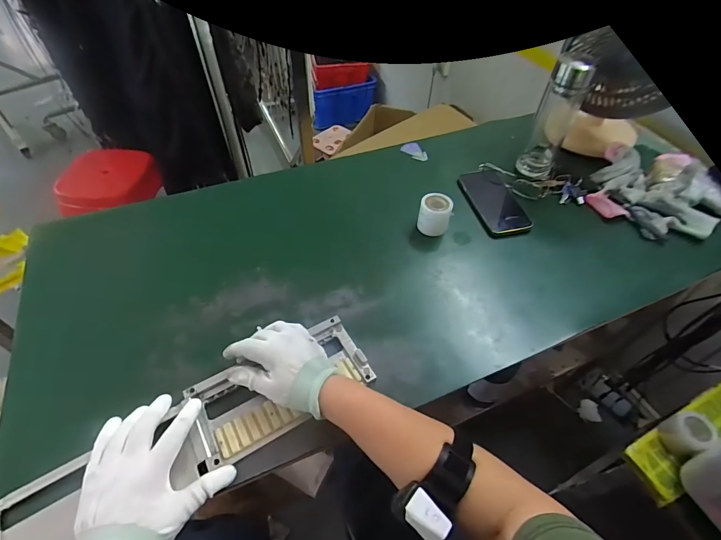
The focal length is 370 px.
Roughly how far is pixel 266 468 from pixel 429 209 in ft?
1.39

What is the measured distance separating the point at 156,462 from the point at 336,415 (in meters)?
0.18

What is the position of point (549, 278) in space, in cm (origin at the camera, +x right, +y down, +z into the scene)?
(28.6, 1.3, 56.8)

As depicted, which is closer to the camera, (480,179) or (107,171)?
(480,179)

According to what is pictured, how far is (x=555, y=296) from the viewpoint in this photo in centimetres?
54.9

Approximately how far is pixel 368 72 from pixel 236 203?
5.772 feet

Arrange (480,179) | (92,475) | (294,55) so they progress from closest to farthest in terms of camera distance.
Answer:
(92,475)
(480,179)
(294,55)

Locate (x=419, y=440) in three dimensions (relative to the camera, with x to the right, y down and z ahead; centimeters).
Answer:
(5.8, 16.8, 36.8)

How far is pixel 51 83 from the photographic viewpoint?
6.890 ft

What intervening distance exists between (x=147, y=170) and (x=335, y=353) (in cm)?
111.4

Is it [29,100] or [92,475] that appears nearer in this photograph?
[92,475]

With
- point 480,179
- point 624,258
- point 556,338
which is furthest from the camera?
point 480,179

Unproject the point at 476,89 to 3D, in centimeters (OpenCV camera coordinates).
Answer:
(48.1, -74.8, 154.6)

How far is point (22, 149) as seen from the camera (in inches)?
79.66

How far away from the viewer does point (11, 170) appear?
2.08 m

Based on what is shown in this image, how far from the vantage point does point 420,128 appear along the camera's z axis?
144.5 cm

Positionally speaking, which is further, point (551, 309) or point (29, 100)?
point (29, 100)

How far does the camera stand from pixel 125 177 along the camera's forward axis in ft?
4.04

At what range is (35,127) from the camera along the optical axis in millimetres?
2099

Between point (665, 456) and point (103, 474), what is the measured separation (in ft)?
2.58

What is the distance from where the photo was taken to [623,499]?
0.66 meters

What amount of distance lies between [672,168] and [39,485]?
1008 mm

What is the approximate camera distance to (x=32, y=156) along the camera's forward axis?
2.10m
